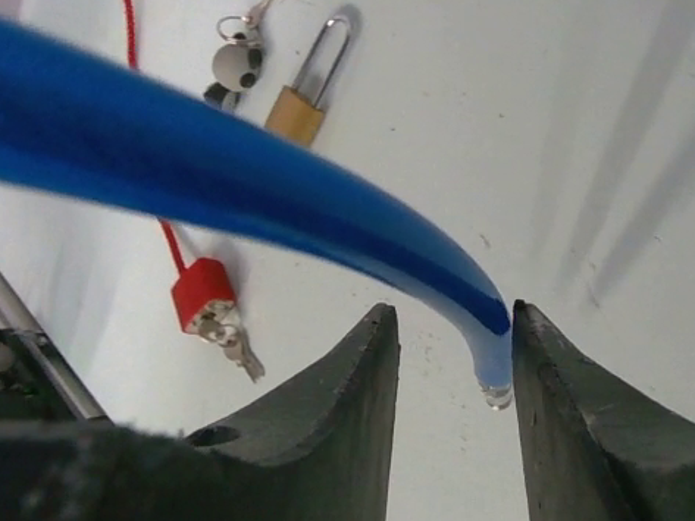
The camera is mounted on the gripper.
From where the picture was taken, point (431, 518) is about 10.8 inches away.
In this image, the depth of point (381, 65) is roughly 12.0 inches.
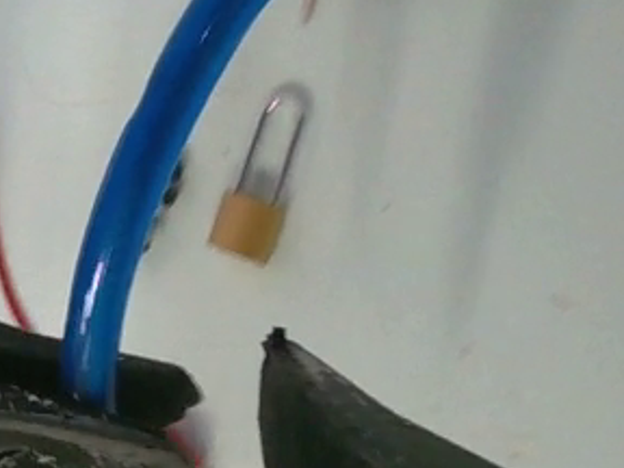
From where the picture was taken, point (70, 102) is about 19.5 inches away.
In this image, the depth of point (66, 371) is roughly 7.4 inches.
